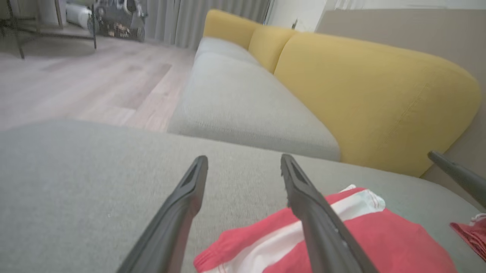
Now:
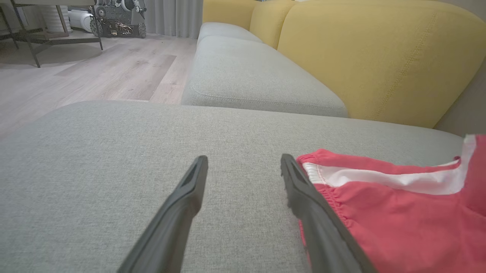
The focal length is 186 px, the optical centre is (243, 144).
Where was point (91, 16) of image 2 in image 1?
[89, 13]
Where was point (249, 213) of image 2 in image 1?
out of view
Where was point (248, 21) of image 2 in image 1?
[248, 42]
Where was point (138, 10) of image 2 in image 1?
[139, 14]
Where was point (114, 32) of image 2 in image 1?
[111, 33]
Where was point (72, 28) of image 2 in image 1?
[67, 22]
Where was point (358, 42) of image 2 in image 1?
[355, 84]
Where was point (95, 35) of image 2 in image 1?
[90, 33]
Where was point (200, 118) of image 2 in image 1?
[188, 159]
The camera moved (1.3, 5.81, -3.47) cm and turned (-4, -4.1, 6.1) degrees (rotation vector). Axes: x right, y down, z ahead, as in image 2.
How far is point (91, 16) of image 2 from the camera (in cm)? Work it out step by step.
Same point in image 1: (89, 13)
Lens distortion: too large to triangulate
Estimated depth ≈ 230.1 cm
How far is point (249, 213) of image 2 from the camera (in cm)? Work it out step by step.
Same point in image 1: out of view, so can't triangulate
Estimated depth ≈ 18.7 cm
